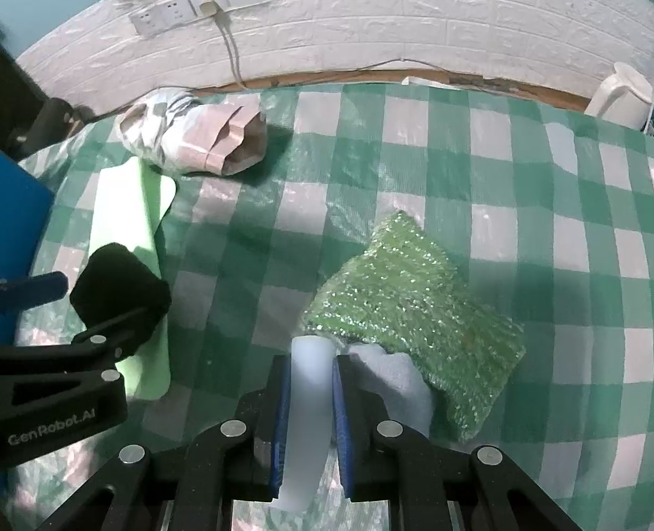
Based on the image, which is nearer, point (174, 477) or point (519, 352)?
point (174, 477)

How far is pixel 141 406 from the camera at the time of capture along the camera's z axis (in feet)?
0.556

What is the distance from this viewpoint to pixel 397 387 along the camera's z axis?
0.395ft

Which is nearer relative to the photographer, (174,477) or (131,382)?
(174,477)

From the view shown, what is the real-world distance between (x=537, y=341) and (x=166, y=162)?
258 mm

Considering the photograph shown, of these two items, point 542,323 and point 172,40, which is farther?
point 172,40

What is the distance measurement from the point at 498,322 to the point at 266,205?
153 millimetres

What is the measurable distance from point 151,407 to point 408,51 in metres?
0.813

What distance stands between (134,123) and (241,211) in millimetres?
101

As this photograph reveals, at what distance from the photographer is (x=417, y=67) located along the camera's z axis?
681mm

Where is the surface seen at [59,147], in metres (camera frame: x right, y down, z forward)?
(-0.304, -0.142, 0.269)

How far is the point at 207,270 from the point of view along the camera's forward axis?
0.197m

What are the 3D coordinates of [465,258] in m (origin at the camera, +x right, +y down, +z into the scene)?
(0.081, -0.005, 0.181)

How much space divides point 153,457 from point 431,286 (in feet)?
0.483

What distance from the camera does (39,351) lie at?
84 mm

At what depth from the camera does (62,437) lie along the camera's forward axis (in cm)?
7.3

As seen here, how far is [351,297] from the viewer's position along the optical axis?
170 millimetres

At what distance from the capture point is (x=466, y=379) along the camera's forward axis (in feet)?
0.452

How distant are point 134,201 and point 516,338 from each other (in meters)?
0.254

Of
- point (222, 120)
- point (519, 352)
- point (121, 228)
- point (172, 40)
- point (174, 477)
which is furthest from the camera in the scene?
point (172, 40)

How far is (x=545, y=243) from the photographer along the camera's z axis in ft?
0.571

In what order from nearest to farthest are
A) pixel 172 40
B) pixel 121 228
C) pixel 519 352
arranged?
pixel 519 352 < pixel 121 228 < pixel 172 40

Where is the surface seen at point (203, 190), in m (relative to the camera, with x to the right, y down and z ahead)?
(-0.085, -0.053, 0.214)
